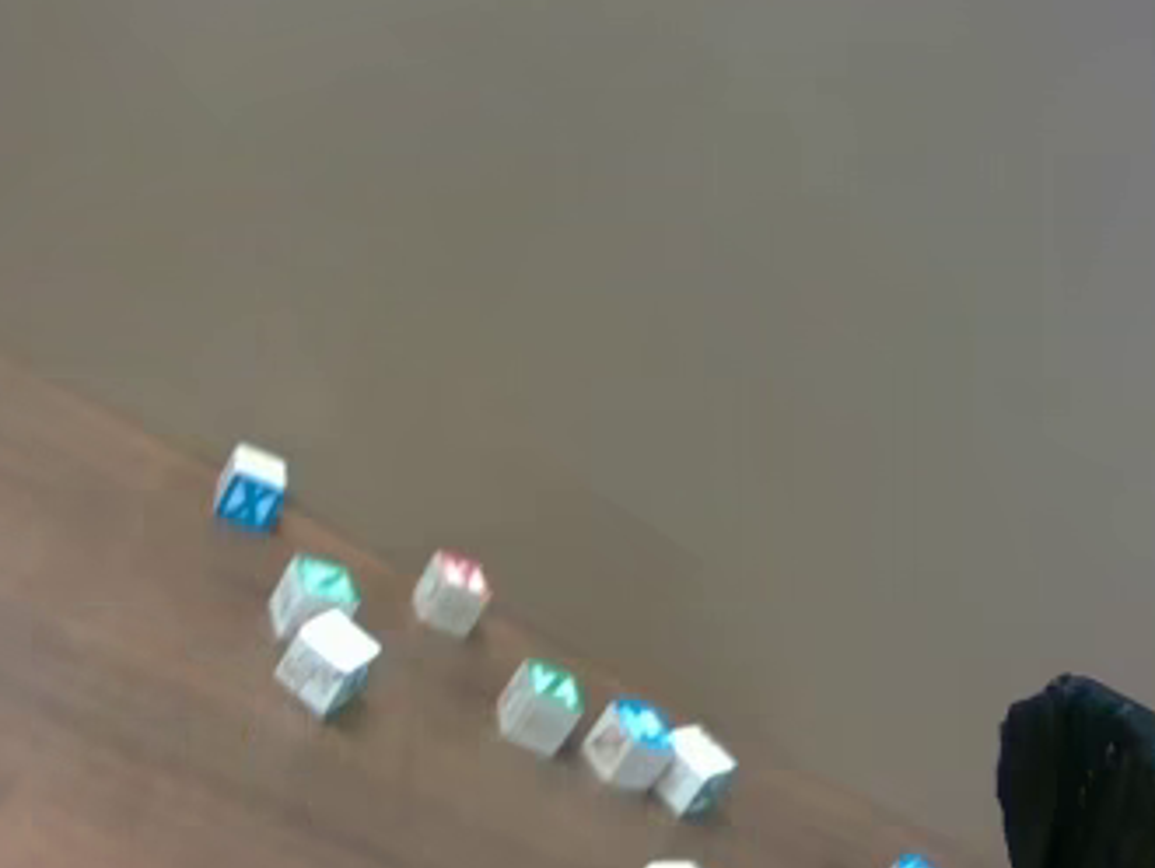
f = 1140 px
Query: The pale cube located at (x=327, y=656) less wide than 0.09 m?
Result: yes
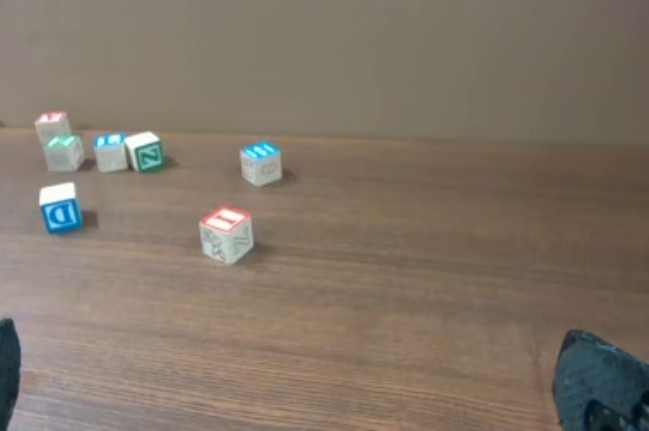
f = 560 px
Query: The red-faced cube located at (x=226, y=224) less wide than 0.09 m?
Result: yes
